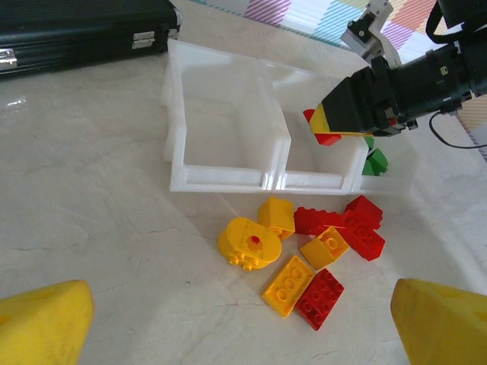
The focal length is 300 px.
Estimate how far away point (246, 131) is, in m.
0.411
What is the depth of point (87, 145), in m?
0.329
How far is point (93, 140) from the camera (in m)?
0.336
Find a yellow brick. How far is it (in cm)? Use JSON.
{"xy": [284, 290], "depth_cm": 31.6}
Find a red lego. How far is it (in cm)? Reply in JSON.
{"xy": [315, 304], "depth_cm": 31.3}
